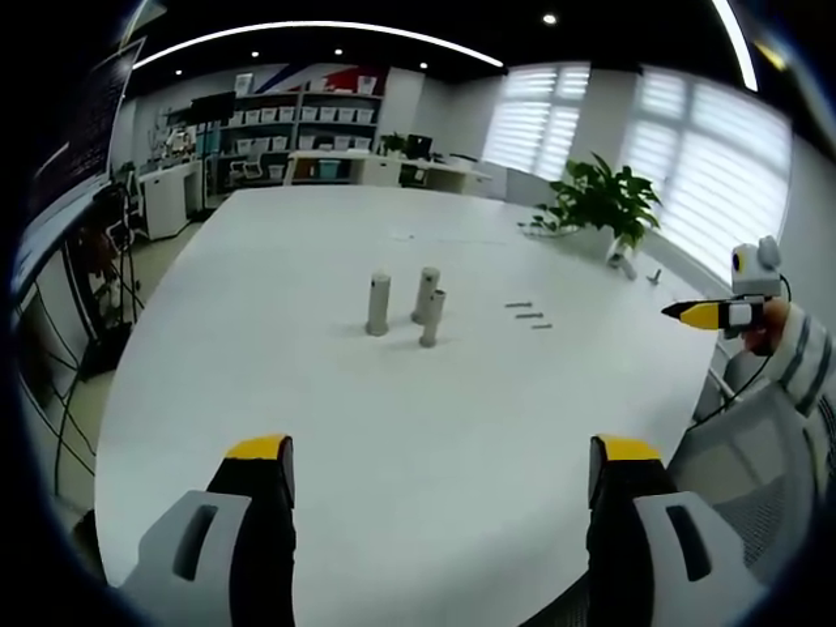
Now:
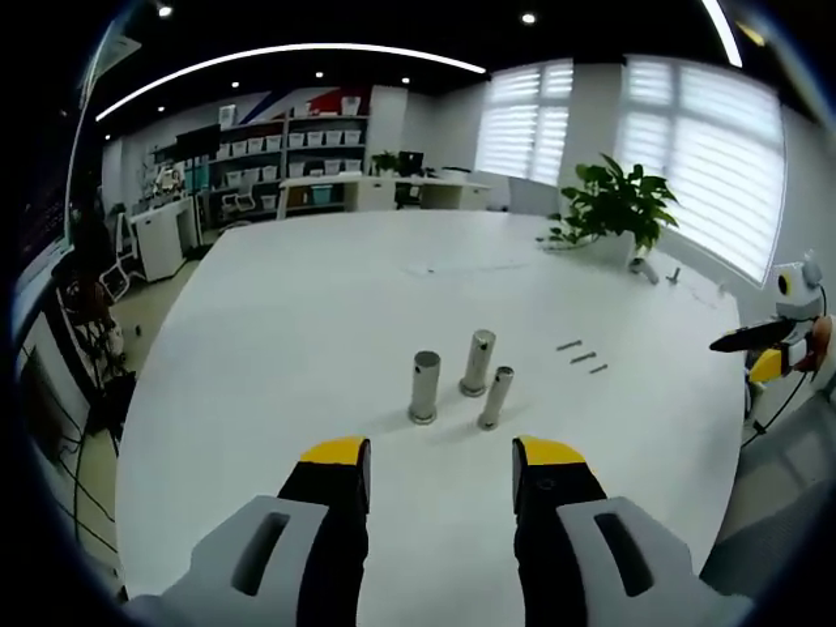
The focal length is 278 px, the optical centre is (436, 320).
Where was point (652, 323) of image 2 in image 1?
[614, 307]
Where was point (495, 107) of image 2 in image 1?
[509, 101]
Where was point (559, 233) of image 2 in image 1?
[541, 220]
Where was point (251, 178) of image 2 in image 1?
[261, 147]
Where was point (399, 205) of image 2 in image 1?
[402, 186]
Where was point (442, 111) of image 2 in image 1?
[456, 99]
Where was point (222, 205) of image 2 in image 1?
[230, 171]
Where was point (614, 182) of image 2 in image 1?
[601, 180]
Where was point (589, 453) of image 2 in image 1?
[514, 384]
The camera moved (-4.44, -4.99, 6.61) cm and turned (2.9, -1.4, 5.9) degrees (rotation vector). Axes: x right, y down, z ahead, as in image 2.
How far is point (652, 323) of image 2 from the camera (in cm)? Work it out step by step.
Match in image 1: (614, 307)
Lens distortion: too large to triangulate
Estimated depth ≈ 44.2 cm
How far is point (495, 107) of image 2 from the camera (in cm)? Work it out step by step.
Match in image 1: (509, 101)
Lens distortion: too large to triangulate
Estimated depth ≈ 313.8 cm
